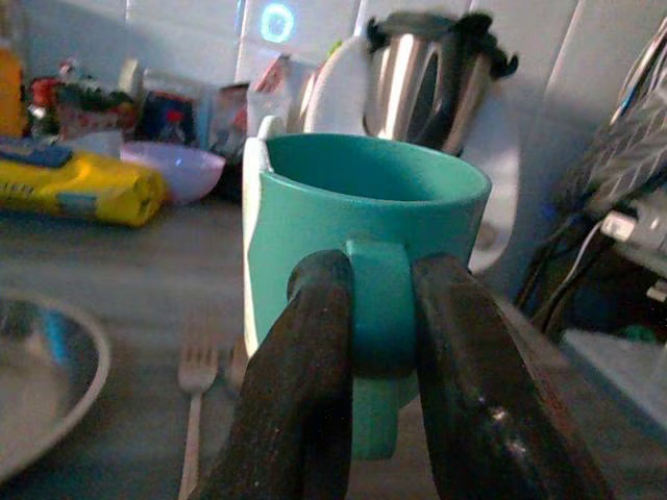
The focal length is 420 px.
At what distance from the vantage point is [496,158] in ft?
1.877

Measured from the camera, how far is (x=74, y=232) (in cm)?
41.7

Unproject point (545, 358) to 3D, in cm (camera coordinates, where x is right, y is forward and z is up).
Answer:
(19.9, 39.1, -10.6)

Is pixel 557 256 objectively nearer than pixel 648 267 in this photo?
No

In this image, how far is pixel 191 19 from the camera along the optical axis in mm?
690

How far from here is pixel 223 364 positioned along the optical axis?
0.274 metres

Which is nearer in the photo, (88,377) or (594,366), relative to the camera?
(88,377)

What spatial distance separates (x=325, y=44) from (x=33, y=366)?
0.656 meters

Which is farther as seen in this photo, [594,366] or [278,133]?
[594,366]

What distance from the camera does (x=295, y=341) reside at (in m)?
0.067

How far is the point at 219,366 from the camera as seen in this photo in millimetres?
272

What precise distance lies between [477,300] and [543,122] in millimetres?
851

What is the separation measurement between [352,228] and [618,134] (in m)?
0.734

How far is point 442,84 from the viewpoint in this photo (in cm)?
45.4

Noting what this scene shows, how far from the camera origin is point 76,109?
562mm

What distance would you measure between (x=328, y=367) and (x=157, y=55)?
2.549 ft

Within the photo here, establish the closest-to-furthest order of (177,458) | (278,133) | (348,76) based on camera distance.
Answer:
(278,133) → (177,458) → (348,76)

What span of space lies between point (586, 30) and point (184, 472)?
915 mm

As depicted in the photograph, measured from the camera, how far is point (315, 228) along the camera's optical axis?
11.1 centimetres

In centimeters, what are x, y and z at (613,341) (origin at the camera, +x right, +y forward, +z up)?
(32.5, 48.4, -11.1)

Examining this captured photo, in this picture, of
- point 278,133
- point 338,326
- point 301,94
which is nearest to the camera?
point 338,326

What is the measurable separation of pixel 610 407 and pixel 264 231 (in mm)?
349

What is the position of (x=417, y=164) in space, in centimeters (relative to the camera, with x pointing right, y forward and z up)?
(3.7, 18.2, 3.5)
